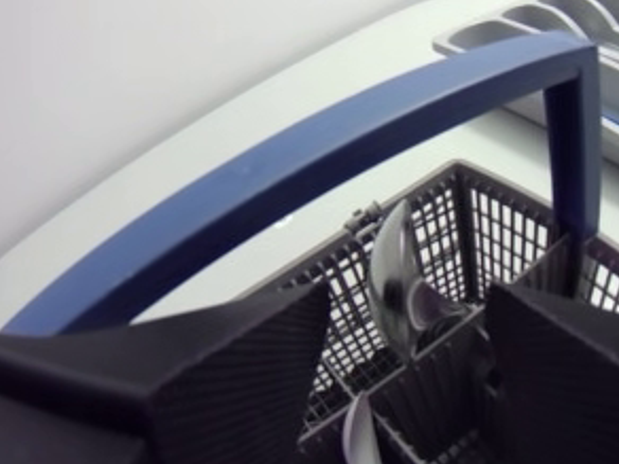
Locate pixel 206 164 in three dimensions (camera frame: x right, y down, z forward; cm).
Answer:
(-11.6, -7.3, 52.6)

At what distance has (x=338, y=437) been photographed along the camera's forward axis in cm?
16.0

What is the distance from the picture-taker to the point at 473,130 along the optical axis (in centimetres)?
42.8

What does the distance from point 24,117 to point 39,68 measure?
0.061 m

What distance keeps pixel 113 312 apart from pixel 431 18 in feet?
2.234

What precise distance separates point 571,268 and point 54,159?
58.1 cm

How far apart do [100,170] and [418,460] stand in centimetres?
56.7

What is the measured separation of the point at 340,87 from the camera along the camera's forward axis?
55.7cm

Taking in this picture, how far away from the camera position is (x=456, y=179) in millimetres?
229

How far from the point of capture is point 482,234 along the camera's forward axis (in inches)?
9.39

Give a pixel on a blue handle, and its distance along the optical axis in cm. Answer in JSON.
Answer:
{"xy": [325, 145], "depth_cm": 9.1}

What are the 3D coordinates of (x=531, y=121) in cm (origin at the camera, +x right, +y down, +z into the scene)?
(20.8, -10.3, 41.1)

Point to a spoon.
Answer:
[403,276]

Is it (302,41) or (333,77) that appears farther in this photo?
(302,41)

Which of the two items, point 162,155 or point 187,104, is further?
point 187,104

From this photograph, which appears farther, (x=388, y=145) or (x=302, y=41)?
(x=302, y=41)

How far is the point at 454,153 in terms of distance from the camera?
0.414 meters

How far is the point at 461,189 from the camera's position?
9.15 inches

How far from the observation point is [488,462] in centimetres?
21.3
